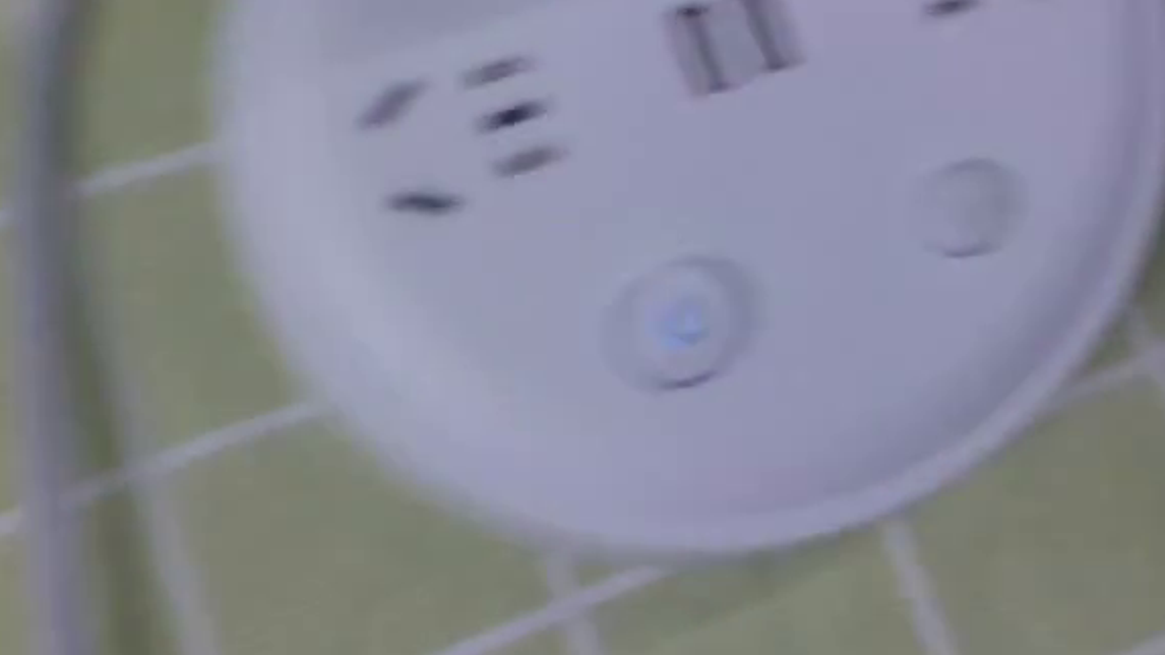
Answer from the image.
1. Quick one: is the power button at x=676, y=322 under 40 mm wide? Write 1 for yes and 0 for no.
1
